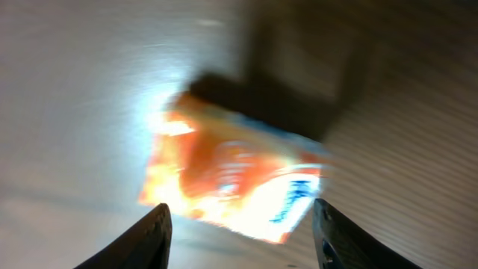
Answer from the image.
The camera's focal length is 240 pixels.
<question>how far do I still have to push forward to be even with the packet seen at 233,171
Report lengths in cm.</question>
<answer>1.4 cm</answer>
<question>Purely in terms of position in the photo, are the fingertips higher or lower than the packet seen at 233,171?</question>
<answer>lower</answer>
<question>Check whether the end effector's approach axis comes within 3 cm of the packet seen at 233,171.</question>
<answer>yep</answer>
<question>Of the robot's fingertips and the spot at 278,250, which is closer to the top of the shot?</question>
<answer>the robot's fingertips</answer>
